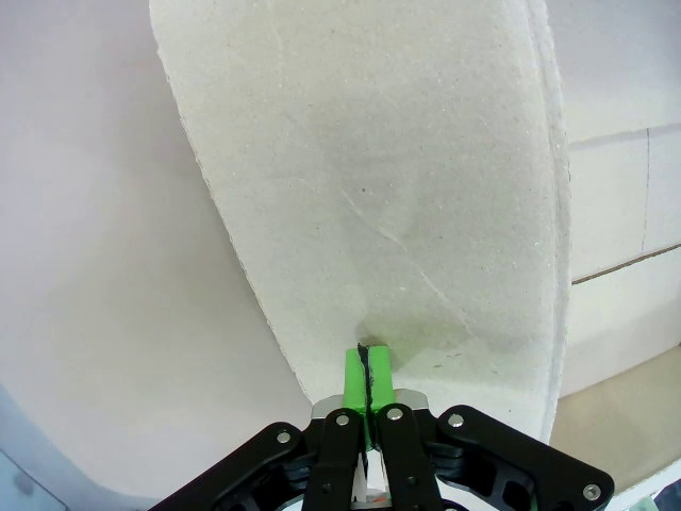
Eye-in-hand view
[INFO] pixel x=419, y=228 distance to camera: 4.4 inches
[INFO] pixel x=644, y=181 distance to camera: 7.4 inches
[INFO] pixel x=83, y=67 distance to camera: 6.2 inches
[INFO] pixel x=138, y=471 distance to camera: 13.5 inches
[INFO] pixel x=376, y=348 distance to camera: 5.4 inches
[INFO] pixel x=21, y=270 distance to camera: 8.6 inches
